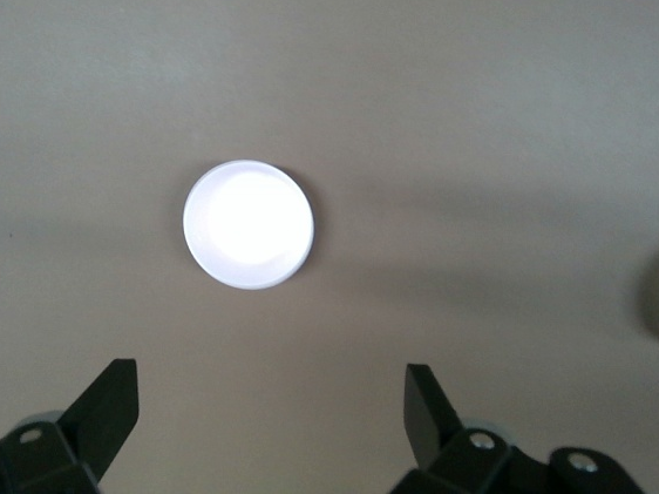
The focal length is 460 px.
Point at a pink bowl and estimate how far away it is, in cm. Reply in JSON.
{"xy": [248, 223], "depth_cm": 45.3}
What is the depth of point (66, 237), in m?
0.465
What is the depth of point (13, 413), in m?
0.501
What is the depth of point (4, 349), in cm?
48.8
